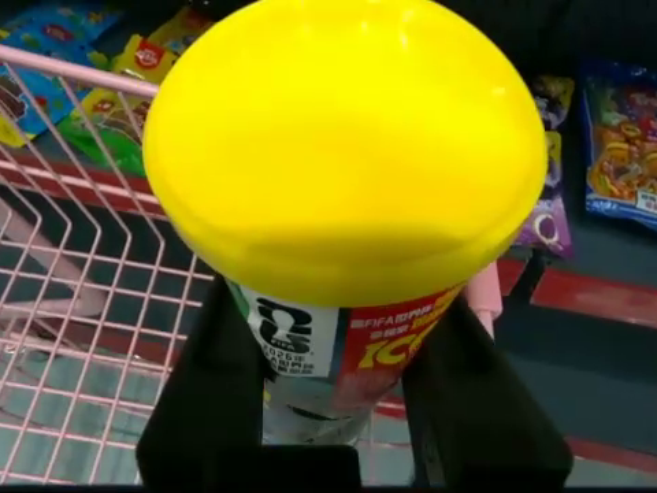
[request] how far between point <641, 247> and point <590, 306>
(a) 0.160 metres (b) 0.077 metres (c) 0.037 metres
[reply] (b)
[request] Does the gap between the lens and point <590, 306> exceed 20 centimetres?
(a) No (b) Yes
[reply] (b)
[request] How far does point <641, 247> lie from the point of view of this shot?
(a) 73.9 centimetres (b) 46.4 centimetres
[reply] (b)
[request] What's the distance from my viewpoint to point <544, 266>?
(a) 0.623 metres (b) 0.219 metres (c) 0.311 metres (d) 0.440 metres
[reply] (d)
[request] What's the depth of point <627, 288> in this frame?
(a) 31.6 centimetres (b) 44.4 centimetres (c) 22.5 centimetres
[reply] (b)
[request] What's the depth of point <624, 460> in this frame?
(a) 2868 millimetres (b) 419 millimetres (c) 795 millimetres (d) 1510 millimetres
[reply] (c)
